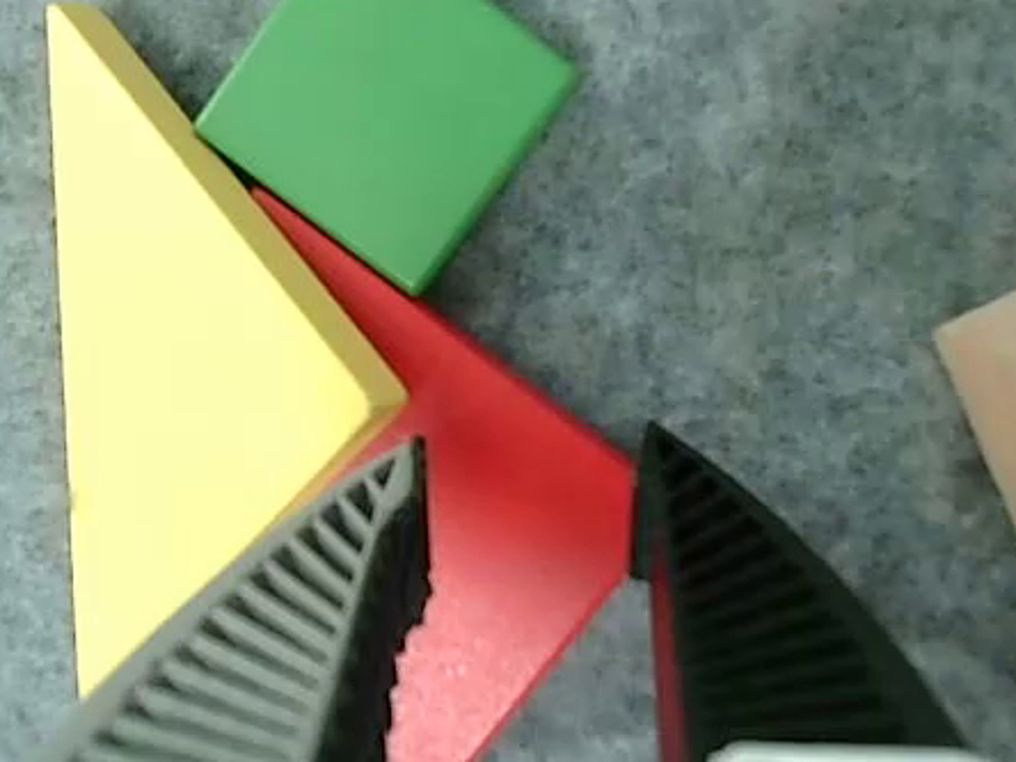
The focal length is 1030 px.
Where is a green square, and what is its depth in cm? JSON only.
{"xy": [387, 94], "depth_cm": 12.8}
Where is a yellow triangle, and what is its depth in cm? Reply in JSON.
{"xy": [172, 342], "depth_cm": 12.9}
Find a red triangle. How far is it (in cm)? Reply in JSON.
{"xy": [493, 570], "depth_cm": 13.3}
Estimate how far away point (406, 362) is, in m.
0.131
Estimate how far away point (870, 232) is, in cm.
13.3
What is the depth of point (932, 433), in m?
0.134
